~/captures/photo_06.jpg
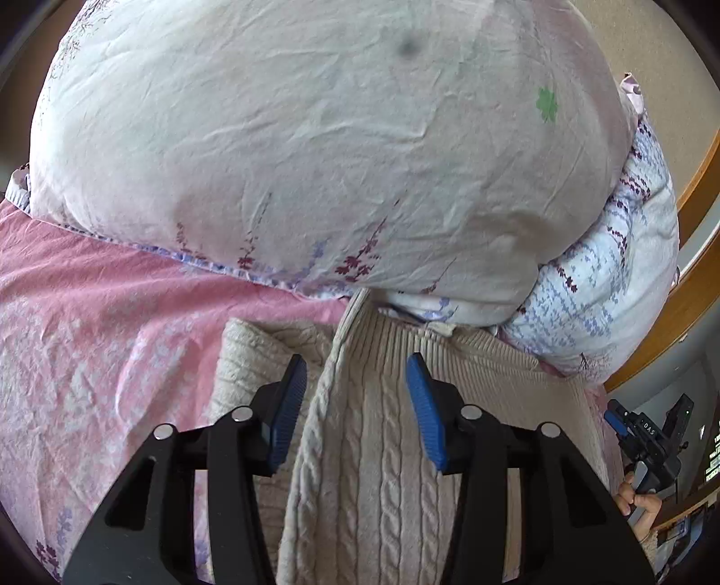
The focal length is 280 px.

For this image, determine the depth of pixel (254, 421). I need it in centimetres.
7.2
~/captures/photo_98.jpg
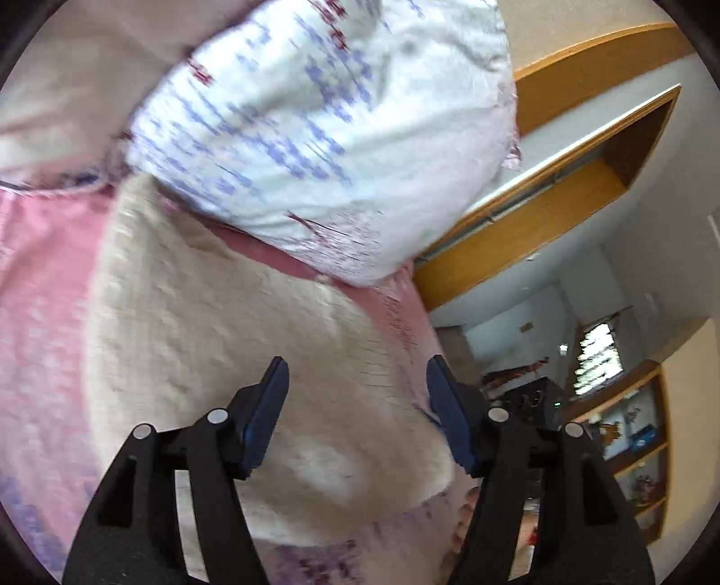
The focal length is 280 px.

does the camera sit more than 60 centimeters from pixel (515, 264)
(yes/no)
Yes.
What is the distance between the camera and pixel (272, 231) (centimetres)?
25.9
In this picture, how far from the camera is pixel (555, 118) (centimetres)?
40.7
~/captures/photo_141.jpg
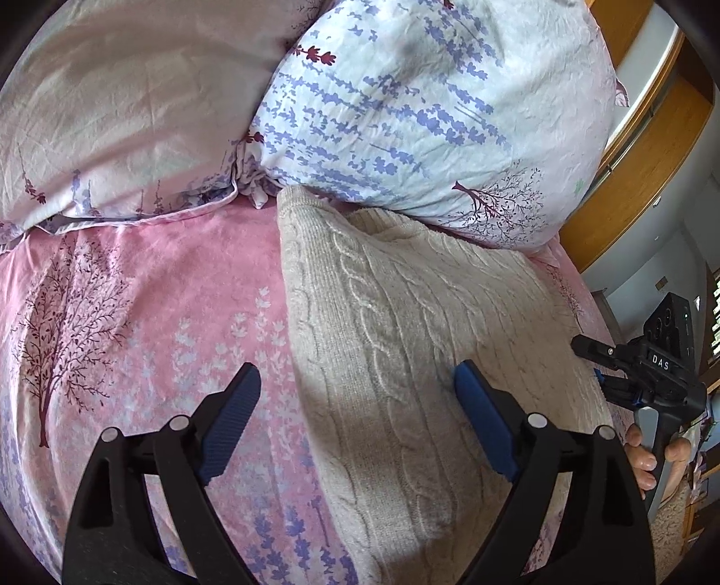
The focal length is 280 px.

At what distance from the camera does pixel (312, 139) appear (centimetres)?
14.9
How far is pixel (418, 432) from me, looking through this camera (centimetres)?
9.6
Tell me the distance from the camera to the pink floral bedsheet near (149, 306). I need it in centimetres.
12.1
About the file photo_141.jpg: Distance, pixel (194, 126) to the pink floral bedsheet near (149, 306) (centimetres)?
10.5
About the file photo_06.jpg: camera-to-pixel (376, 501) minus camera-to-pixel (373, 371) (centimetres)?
-5.7
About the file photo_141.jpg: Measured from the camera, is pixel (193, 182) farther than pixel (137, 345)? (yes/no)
Yes.
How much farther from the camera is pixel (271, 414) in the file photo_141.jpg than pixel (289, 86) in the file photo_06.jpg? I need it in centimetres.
3.3
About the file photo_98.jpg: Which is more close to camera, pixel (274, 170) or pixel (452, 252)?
pixel (274, 170)
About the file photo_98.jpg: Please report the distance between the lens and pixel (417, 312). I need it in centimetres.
51.8
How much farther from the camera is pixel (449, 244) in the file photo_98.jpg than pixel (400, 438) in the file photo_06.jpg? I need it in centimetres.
151.5
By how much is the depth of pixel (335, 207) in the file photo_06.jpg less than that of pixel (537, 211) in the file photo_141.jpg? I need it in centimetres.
9.7
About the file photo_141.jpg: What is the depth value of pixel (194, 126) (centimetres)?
11.5
